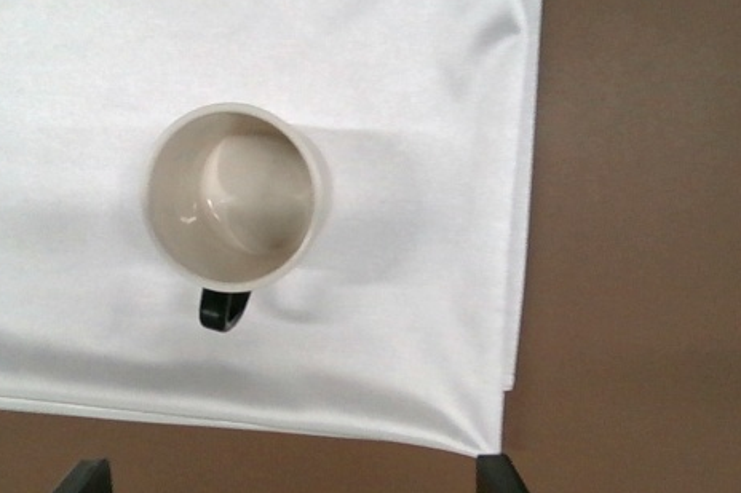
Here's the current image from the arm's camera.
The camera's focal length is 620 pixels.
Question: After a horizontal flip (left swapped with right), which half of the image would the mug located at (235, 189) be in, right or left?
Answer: right

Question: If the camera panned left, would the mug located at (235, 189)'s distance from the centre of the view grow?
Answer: no

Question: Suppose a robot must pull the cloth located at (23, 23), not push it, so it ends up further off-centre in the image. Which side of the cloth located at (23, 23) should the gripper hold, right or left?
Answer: left

